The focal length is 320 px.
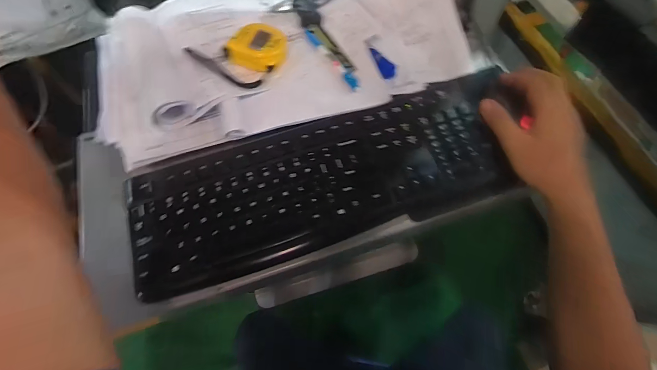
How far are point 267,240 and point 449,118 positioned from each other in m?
0.266

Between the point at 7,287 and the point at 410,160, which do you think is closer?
the point at 7,287

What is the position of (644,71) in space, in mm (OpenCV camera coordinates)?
(791, -285, 812)

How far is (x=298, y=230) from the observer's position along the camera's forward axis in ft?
1.188

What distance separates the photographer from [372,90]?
42.1 centimetres

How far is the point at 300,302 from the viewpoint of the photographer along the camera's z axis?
1.443m

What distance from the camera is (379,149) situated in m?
0.389

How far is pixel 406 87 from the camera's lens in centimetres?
43.4

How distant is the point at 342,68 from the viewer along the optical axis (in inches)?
17.30

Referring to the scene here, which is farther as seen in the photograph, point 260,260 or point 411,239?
point 411,239

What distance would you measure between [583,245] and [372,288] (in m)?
1.178

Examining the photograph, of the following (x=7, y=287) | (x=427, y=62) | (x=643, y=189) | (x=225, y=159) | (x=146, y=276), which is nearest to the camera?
(x=7, y=287)

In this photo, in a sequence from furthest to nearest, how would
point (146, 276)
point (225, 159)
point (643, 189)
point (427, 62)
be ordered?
point (643, 189)
point (427, 62)
point (225, 159)
point (146, 276)

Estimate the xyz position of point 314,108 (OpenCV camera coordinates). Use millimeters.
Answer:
(-18, -99, 416)

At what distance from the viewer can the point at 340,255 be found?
1.322m

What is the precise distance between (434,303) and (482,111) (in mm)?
1151

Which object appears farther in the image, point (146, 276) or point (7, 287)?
point (146, 276)

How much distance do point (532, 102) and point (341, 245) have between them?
0.272 meters

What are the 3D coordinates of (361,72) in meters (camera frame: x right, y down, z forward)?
(0.045, -0.152, 0.436)

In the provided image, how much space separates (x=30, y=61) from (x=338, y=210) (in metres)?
0.757

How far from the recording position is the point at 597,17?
0.880 meters

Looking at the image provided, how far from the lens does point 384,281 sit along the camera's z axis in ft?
4.767

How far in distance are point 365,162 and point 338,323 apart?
1233mm
